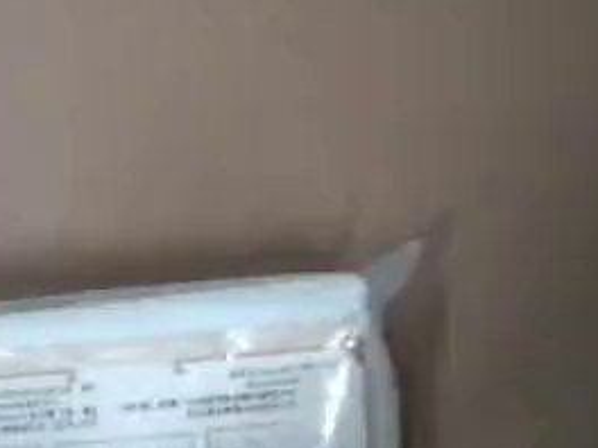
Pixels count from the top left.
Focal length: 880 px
Prompt: Could you tell me how far apart the point at (288, 227) and the point at (236, 311) really are? Tell me briefly.
Response: distance from the point at (288, 227) to the point at (236, 311) is roughly 1.0 in

Prompt: Need depth of the point at (481, 216) from the camera. Tell me briefly.
Response: The range from the camera to the point at (481, 216) is 5.3 in.

Prompt: Quick one: depth of the point at (96, 100)? Tell me briefly.
Response: Measured from the camera, the point at (96, 100) is 5.0 in away.

Prompt: If I'm looking through this camera, how far away is the point at (164, 143)? Tell me briefly.
Response: The point at (164, 143) sits 5.1 in from the camera.

